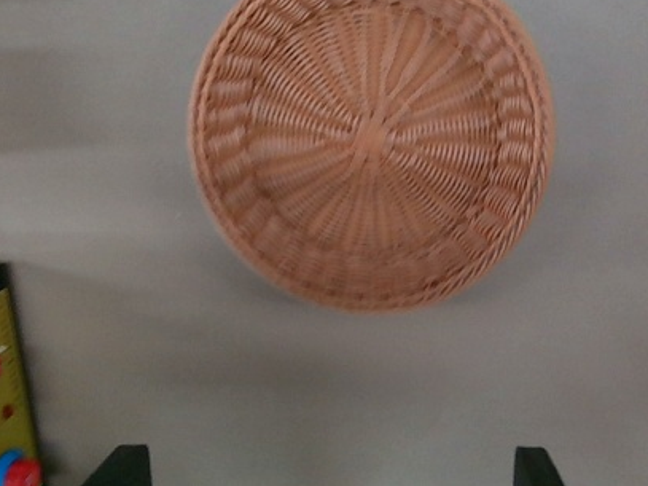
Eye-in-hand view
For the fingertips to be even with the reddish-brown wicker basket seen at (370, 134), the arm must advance 39.6 cm.
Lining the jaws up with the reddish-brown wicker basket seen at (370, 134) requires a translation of 0.3 cm right and 9.6 cm up.
